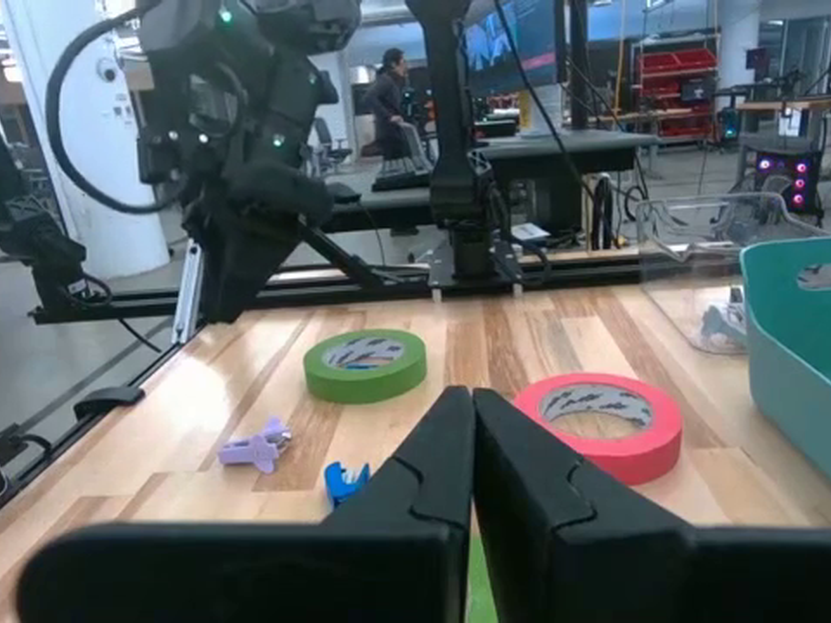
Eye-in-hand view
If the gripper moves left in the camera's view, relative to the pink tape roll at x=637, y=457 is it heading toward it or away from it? away from it
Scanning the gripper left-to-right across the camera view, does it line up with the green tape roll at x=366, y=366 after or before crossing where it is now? before
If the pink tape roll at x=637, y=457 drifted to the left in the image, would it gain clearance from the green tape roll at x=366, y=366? no
